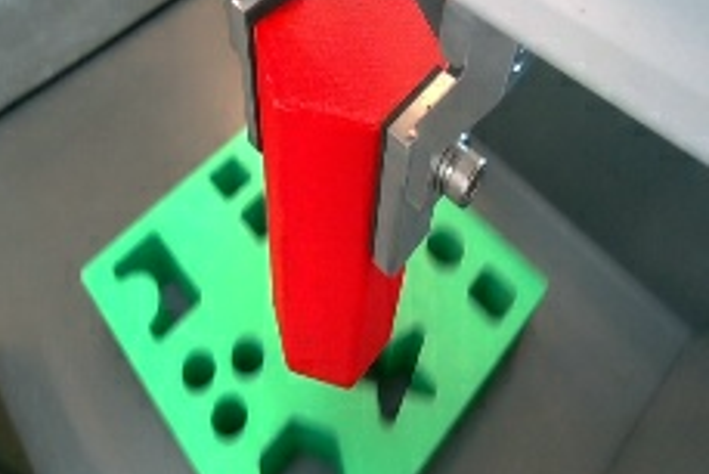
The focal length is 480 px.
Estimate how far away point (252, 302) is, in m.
0.323
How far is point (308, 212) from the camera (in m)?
0.128
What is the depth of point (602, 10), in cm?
6.3
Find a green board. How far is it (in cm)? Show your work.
Location: (459, 339)
Edges: (120, 236), (428, 455)
Apparent span = √((428 - 120)² + (455 - 236)²) = 378 px
True span ≈ 23.7 cm
Depth = focal length · true span / apparent span = 480 · 23.7 / 378 = 30.1 cm
